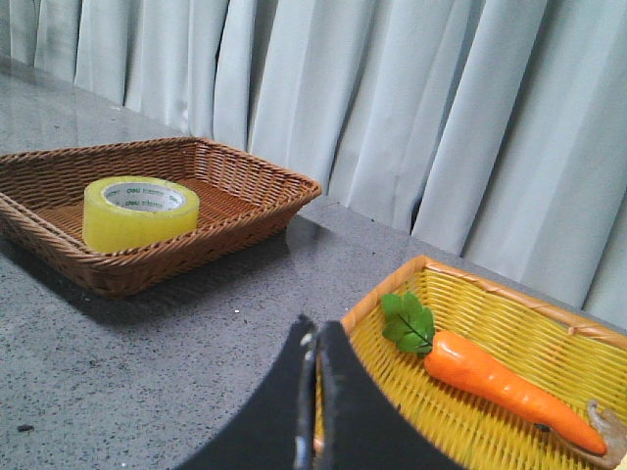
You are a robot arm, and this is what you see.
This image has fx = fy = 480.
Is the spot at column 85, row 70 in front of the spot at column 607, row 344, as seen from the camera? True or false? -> false
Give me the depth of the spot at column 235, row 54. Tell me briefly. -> Roughly 32.1in.
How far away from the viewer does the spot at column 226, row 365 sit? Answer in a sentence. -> The depth is 15.1in.
